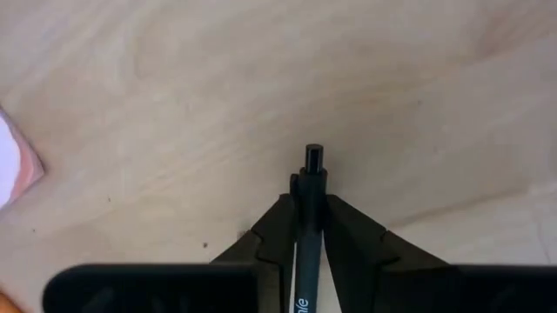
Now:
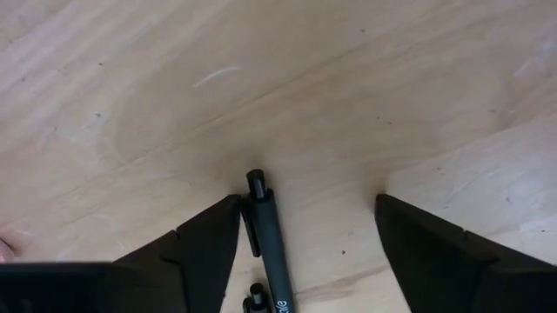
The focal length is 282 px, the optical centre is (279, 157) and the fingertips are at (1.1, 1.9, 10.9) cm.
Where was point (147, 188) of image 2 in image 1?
[154, 107]
